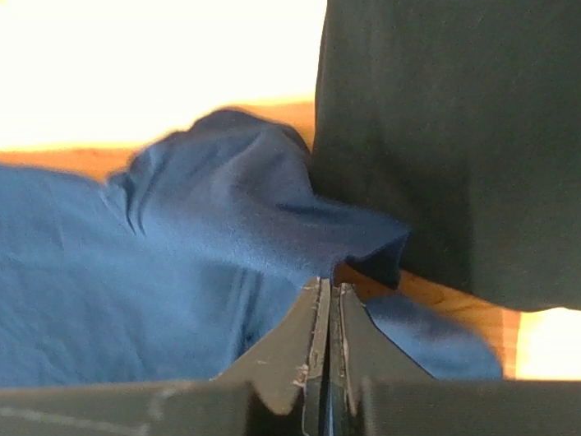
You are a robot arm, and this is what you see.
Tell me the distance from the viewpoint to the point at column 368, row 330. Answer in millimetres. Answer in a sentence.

From the viewpoint of this photo, the point at column 368, row 330 is 102 millimetres away.

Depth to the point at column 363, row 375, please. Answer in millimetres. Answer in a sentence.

The camera is separated from the point at column 363, row 375 by 80 millimetres.

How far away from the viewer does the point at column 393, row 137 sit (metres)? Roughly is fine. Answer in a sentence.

The point at column 393, row 137 sits 0.20 metres from the camera.

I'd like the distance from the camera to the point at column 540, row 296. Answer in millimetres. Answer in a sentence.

From the viewpoint of this photo, the point at column 540, row 296 is 206 millimetres away.

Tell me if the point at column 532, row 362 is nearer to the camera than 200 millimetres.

no

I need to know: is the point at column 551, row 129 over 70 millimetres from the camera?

yes

